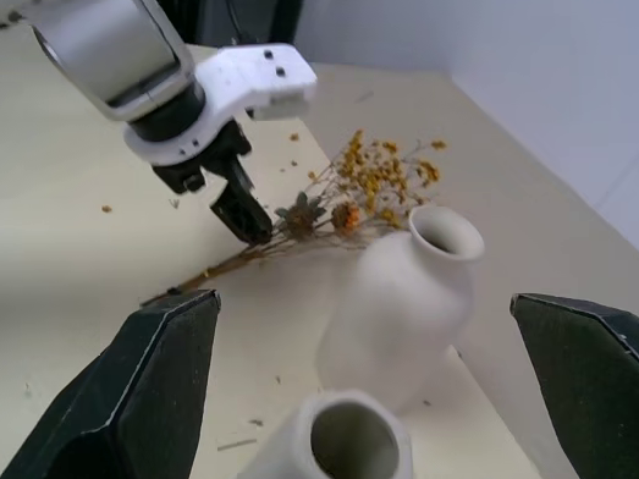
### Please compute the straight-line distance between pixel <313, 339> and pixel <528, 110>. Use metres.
0.601

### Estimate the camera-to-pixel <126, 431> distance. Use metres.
0.060

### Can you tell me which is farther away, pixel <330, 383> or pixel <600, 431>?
pixel <330, 383>

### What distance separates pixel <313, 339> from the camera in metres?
0.368

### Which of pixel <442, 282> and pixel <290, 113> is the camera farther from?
pixel <290, 113>

